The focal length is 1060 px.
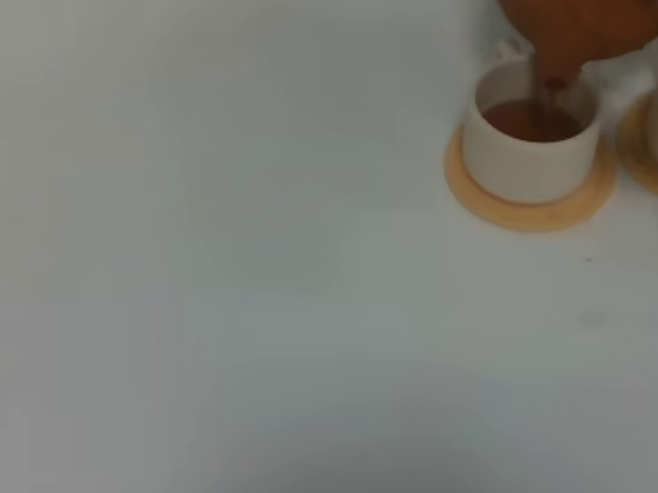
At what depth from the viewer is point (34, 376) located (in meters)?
0.401

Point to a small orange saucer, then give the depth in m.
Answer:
(536,204), 0.435 m

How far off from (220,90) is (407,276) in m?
0.136

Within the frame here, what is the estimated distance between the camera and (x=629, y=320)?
408 millimetres

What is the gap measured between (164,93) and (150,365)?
0.147 metres

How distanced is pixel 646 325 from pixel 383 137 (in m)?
0.143

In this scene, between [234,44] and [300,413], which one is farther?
[234,44]

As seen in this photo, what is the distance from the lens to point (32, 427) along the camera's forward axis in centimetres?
38.7

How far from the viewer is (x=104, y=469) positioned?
376mm

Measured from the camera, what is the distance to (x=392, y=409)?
1.269ft

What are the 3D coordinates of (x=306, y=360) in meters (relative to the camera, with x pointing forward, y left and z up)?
(0.402, 0.009, -0.043)

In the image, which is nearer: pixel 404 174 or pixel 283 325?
pixel 283 325

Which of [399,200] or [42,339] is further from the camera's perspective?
[399,200]

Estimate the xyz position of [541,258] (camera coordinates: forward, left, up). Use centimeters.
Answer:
(42.8, -8.6, -0.5)

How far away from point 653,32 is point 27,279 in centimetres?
25.8

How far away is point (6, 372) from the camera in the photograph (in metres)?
0.402

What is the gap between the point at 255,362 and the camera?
0.402 metres

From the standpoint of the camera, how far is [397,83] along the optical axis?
19.47 inches
